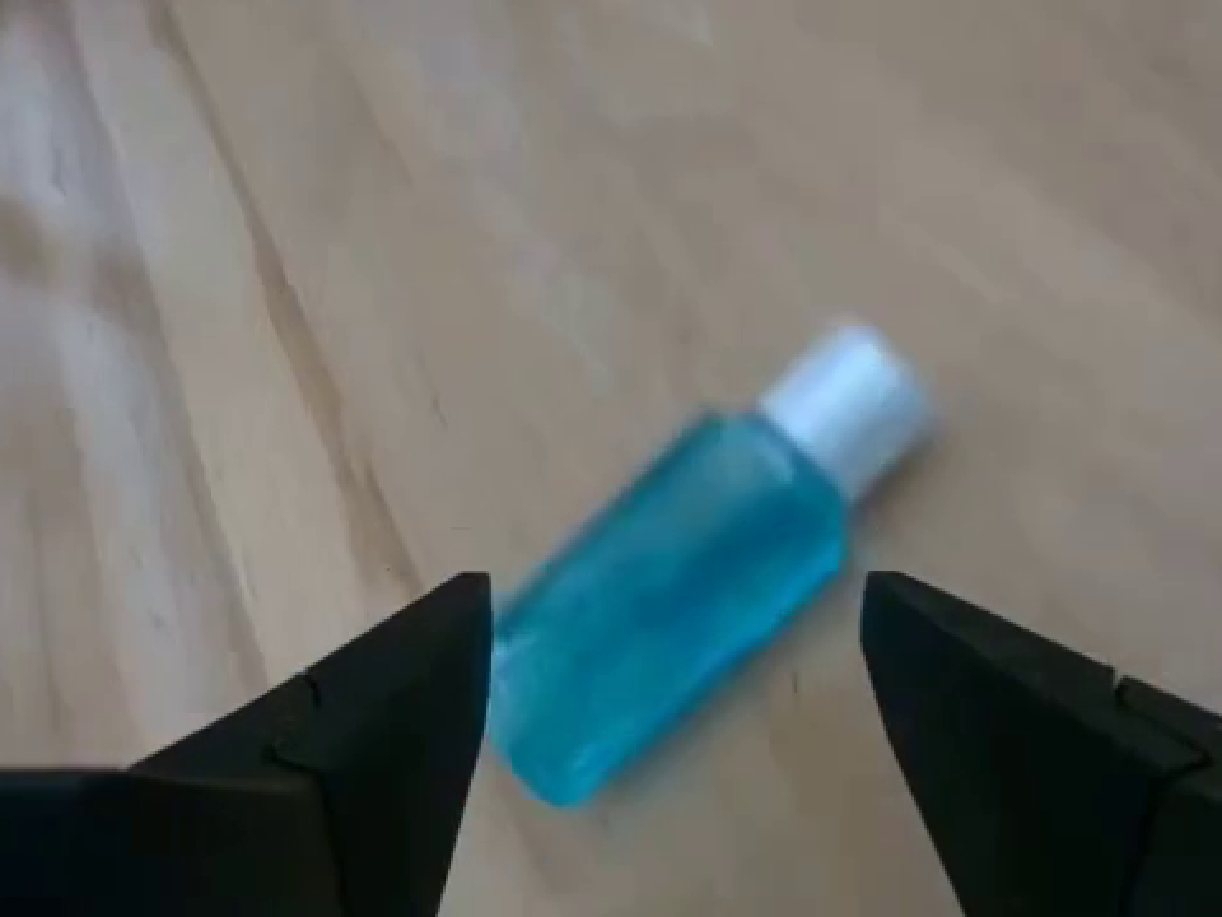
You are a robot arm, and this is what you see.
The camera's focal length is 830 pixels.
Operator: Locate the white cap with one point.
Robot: 849,403
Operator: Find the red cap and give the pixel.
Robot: This photo doesn't show any red cap.
